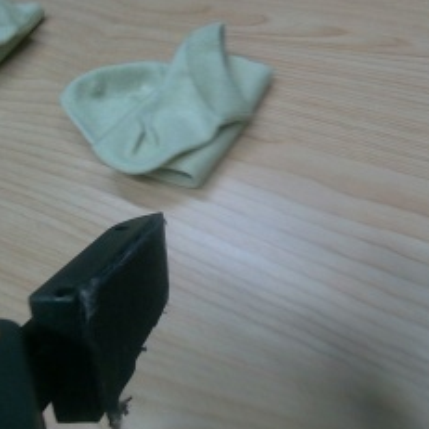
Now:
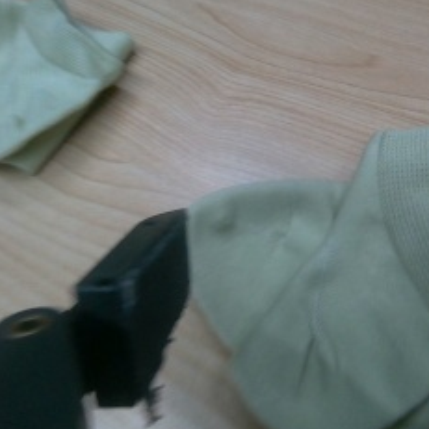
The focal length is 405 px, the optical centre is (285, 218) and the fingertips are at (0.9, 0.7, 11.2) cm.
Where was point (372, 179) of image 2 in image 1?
[182, 53]
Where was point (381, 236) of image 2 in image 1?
[188, 81]
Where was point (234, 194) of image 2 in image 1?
[102, 70]
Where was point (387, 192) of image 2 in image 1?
[190, 58]
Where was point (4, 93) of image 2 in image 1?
out of view
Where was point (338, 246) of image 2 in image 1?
[164, 89]
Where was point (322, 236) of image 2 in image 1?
[155, 87]
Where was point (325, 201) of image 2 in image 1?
[158, 70]
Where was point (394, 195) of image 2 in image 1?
[194, 58]
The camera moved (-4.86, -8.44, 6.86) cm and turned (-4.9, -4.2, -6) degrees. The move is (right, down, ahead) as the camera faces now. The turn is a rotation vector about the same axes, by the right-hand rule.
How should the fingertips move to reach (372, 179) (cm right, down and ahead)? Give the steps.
Match in image 1: (182, 53)
Lens distortion: small
With the camera's turn undone = (182, 53) rotated by (4.9, 4.2, 6) degrees = (230, 5)
Shift in y = 5 - 179 = -174 px
Pixels from centre = 5 - 218 = -213 px
Depth = (focal length · move down - pixels from centre · move ahead) / shift = (405 · (-8.44) - (-213) · 6.86) / (-174) = (-3418.2 - (-1461.18)) / (-174) = -1957.02 / (-174) = 11.2 cm
Right of the camera = (x - centre x) · depth / focal length = (372 - 285) · 11.2 / 405 = 2.4 cm
Down from the camera = (y - centre y) · depth / focal length = (179 - 218) · 11.2 / 405 = -1.1 cm
Offset = (right, down, depth) - fingertips = (2.4, -1.1, 11.2) - (0.9, 0.7, 11.2) = (1.5, -1.8, 0.0) cm
Between the fingers? maybe
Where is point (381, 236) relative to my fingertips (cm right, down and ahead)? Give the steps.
Match in image 1: (188, 81)
Lens distortion: small
With the camera's turn undone = (188, 81) rotated by (4.9, 4.2, 6) degrees = (233, 35)
Shift in y = 35 - 236 = -201 px
Pixels from centre = 35 - 218 = -183 px
Depth = (focal length · move down - pixels from centre · move ahead) / shift = (405 · (-8.44) - (-183) · 6.86) / (-201) = (-3418.2 - (-1255.38)) / (-201) = -2162.82 / (-201) = 10.8 cm
Right of the camera = (x - centre x) · depth / focal length = (381 - 285) · 10.8 / 405 = 2.6 cm
Down from the camera = (y - centre y) · depth / focal length = (236 - 218) · 10.8 / 405 = 0.5 cm
Offset = (right, down, depth) - fingertips = (2.6, 0.5, 10.8) - (0.9, 0.7, 11.2) = (1.7, -0.2, -0.4) cm
Between the fingers? yes
